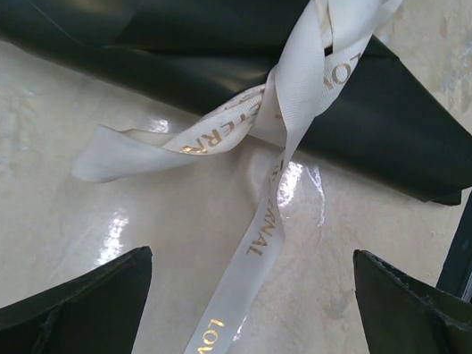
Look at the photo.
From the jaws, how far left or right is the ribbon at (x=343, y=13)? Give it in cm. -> right 4.2 cm
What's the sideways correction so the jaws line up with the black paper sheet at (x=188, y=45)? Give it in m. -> left 0.026 m
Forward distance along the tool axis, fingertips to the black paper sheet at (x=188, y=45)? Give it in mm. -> 67 mm
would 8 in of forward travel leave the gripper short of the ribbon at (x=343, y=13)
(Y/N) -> N
